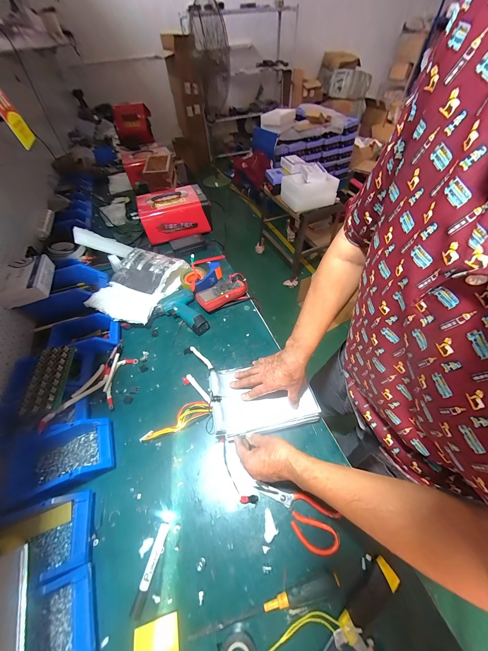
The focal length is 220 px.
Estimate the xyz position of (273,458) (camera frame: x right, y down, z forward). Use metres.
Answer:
(0.053, 0.239, 0.395)

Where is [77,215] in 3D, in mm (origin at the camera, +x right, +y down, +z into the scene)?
(-833, -552, 1106)

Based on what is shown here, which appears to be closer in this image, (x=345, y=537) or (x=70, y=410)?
(x=345, y=537)

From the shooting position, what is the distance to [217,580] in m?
0.408

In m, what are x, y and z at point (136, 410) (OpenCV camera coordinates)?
(-0.289, 0.228, 0.594)

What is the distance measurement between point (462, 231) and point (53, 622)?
0.752 metres

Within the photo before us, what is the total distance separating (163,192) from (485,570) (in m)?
1.350

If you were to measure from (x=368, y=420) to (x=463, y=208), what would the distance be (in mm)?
321

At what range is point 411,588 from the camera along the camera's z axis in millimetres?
390

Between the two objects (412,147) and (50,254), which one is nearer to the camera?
(412,147)

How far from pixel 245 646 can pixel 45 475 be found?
0.503 m

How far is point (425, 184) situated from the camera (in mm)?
190

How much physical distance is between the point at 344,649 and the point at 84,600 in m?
0.442

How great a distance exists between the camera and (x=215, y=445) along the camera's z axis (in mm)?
545

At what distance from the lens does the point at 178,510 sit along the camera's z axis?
469 millimetres

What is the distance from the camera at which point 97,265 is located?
915 millimetres

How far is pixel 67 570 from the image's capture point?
38.1cm

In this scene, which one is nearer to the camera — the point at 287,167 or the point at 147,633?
the point at 147,633

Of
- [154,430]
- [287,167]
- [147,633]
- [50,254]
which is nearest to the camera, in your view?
[147,633]

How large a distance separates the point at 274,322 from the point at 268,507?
4.397ft

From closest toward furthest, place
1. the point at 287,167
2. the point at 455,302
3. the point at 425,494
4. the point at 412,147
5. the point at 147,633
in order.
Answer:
1. the point at 455,302
2. the point at 412,147
3. the point at 425,494
4. the point at 147,633
5. the point at 287,167

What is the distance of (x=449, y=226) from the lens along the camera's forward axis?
0.551 ft

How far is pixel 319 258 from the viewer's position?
2139 millimetres
